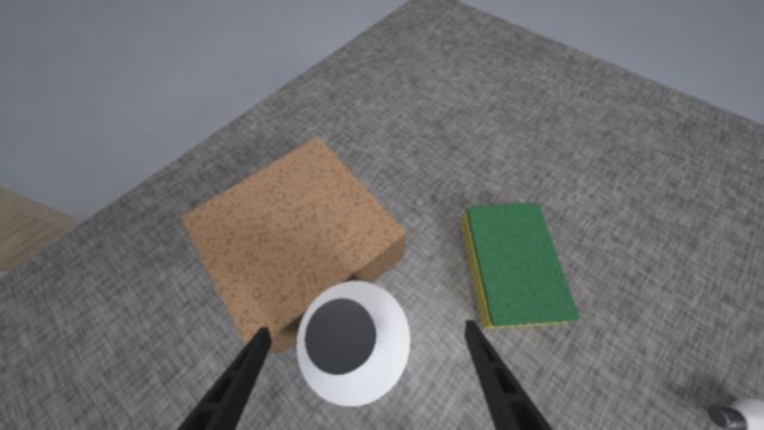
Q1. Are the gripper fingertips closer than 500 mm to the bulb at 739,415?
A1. Yes

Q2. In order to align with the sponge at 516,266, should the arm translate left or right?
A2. Right

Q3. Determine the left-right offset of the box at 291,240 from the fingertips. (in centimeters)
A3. Left by 6.6 cm

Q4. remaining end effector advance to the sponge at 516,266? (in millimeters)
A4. Roughly 115 mm

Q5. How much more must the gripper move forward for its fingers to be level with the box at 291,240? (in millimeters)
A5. Roughly 103 mm

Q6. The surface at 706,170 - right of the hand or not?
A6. Yes

